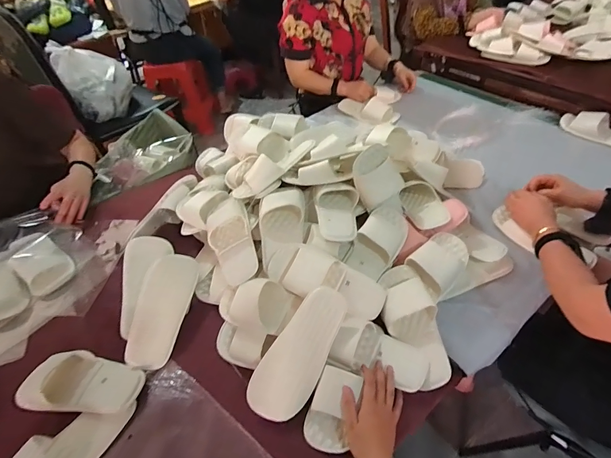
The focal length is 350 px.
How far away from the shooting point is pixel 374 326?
0.655 meters

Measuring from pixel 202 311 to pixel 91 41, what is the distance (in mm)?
2177

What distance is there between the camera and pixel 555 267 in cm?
58.8

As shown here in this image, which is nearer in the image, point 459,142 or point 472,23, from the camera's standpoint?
point 459,142

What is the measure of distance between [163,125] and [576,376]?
145.0cm

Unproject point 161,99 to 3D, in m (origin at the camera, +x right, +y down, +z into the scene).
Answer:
(-0.766, -0.699, 1.946)

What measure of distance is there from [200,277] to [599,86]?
4.215 ft

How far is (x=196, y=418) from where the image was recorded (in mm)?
588

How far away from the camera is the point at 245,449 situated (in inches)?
21.80

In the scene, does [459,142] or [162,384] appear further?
[459,142]

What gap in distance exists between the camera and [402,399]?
0.572 meters

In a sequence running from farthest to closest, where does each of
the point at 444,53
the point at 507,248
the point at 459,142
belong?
the point at 444,53 > the point at 459,142 > the point at 507,248

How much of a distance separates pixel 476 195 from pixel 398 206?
0.241m

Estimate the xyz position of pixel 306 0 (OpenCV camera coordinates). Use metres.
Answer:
(0.008, -0.771, 1.170)

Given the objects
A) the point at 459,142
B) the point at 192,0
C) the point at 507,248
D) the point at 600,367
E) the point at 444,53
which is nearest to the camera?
the point at 600,367

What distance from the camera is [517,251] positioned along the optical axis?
2.408 ft

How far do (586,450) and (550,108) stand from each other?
0.977 m

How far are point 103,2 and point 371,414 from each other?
271.3cm

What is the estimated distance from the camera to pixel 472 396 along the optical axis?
1090 millimetres

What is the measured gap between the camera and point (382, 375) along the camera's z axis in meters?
0.576

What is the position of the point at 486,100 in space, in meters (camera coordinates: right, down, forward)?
(0.644, -0.455, 1.172)

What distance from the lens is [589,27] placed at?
1175 millimetres

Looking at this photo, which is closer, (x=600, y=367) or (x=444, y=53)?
(x=600, y=367)
